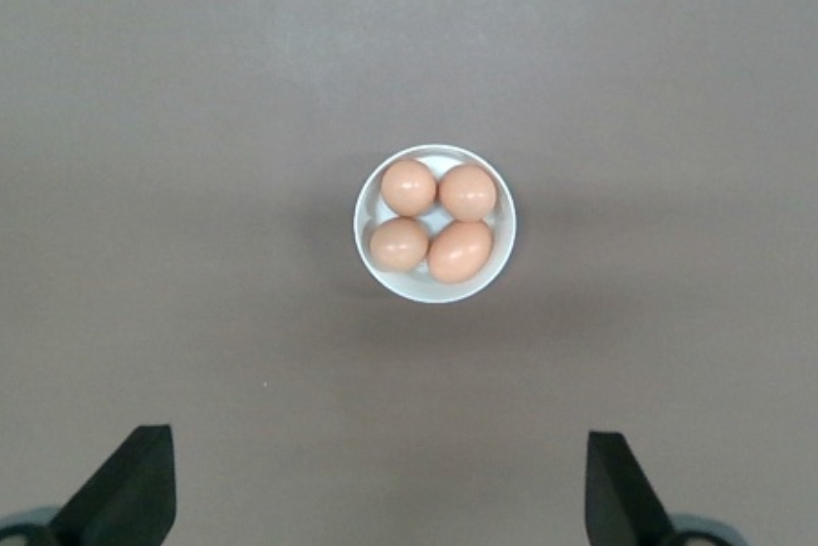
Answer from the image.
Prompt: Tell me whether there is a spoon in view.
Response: No, there is no spoon in view.

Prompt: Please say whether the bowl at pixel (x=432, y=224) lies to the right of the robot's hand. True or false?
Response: true

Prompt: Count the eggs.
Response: Four eggs.

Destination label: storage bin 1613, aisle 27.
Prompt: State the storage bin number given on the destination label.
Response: The storage bin number is 1613.

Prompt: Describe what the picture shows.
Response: A round white bowl holding brown eggs sits on a plain grey-brown surface, with two dark gripper fingers at the bottom corners.

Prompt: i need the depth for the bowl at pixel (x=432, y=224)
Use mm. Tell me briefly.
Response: 533 millimeters or so.

